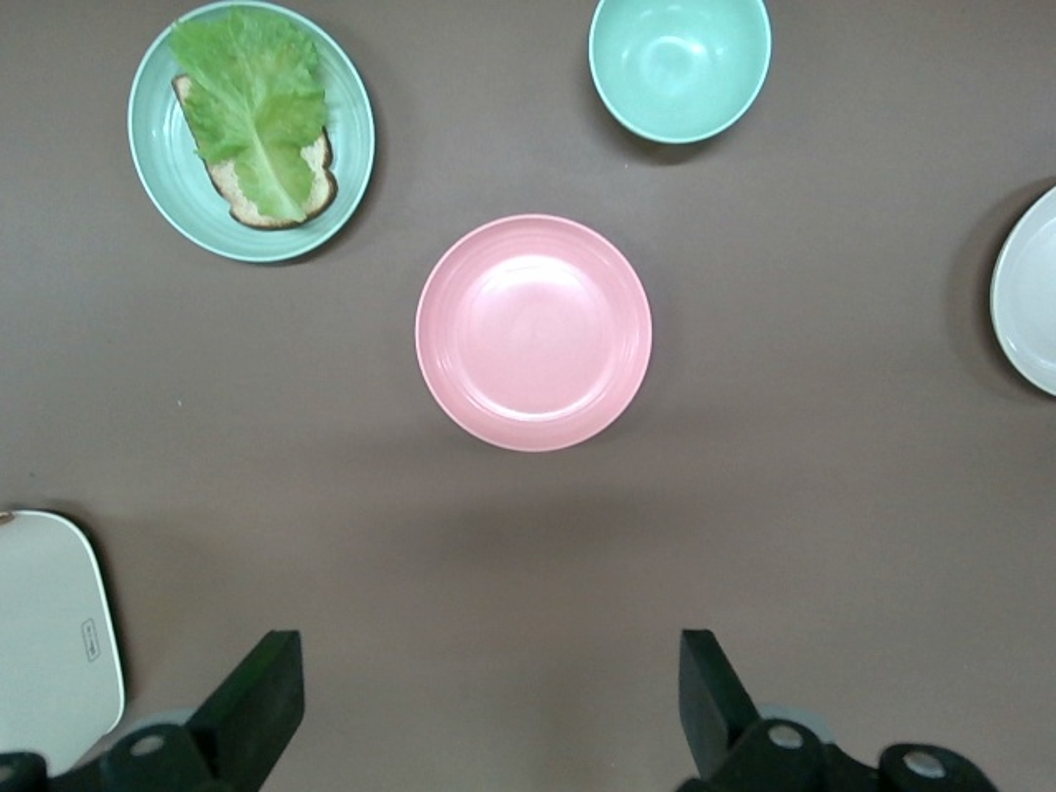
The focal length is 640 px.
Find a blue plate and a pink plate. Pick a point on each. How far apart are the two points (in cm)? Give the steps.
Blue plate: at (680, 66), depth ≈ 50.9 cm
Pink plate: at (533, 334), depth ≈ 55.4 cm
Difference in the image plane ≈ 24.1 cm
Depth difference = 55.4 - 50.9 = 4.5 cm
Total distance = √(difference in the image plane² + depth difference²) = √(24.1² + 4.5²) = 24.5 cm
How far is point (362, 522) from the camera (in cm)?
59.0
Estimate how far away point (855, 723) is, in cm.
61.2
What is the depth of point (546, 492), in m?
0.582
